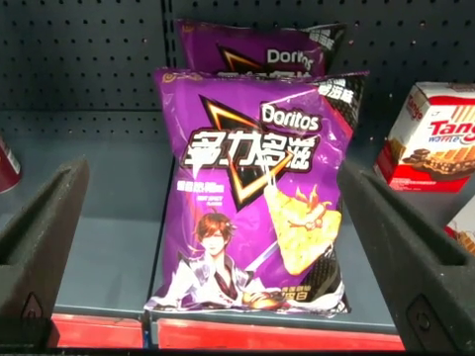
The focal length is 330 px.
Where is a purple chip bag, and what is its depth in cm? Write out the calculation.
Location: (260, 132)
Opposite edges: (250, 309), (260, 79)
Apparent size = √((260 - 250)² + (309 - 79)²) = 230 px
Physical size ≈ 21.7 cm
Distance from the camera = focal length × physical size / apparent size = 330 × 21.7 / 230 = 31.1 cm
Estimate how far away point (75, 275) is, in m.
0.380
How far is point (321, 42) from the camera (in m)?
0.379
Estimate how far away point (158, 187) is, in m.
0.471
